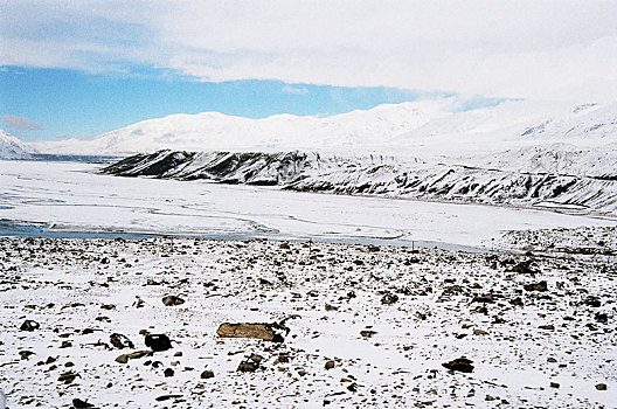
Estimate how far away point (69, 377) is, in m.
8.57
